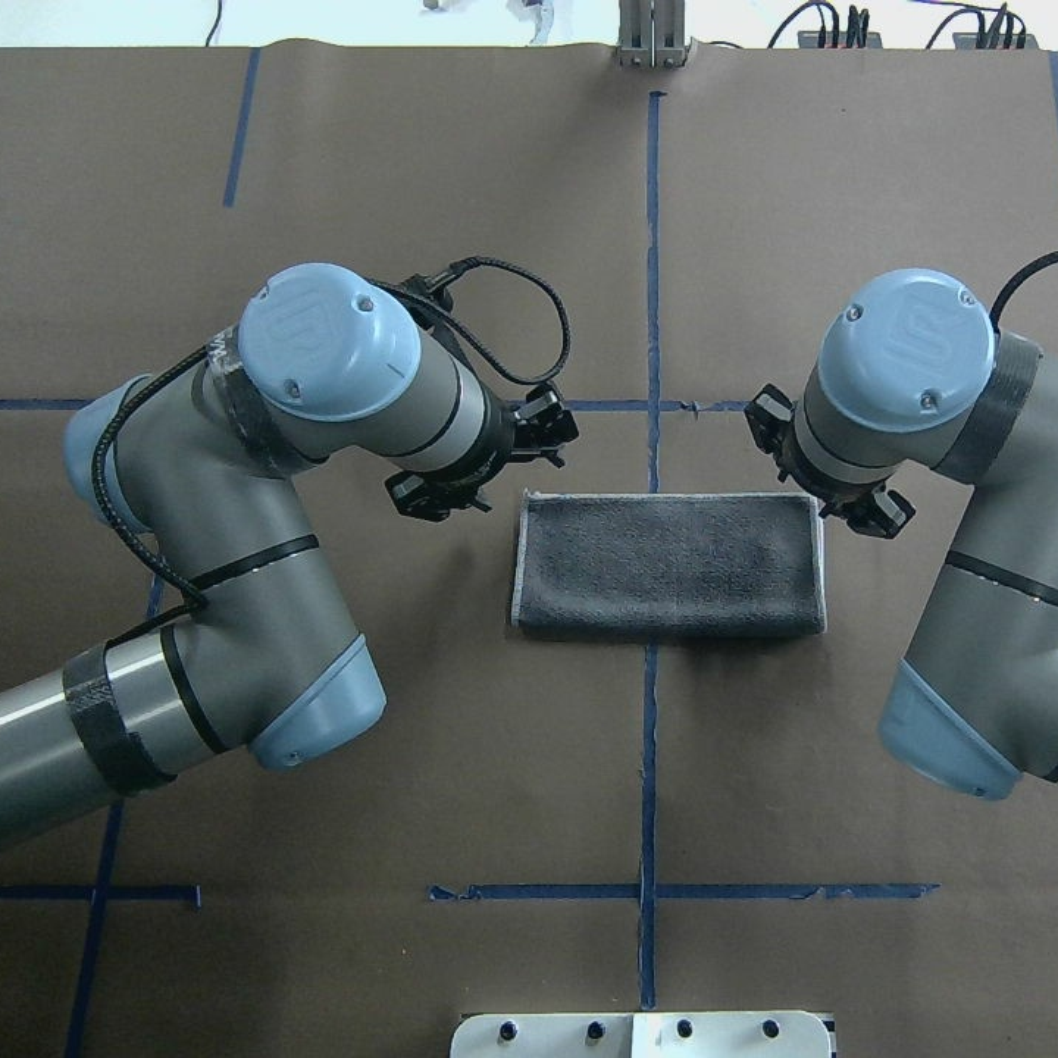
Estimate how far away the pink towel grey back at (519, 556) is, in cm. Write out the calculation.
True span ≈ 11.8 cm
Opposite edges: (516, 625), (522, 488)
Span in pixels = √((522 - 516)² + (625 - 488)²) = 137 px
Focal length ≈ 1030 px
Distance from the camera = focal length · true span / span in pixels = 1030 · 11.8 / 137 = 88.7 cm
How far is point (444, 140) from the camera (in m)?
0.994
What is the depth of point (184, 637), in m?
0.532
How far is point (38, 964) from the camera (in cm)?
73.3
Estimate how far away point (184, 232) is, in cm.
95.4
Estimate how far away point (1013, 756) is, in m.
0.505
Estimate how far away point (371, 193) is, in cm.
97.5
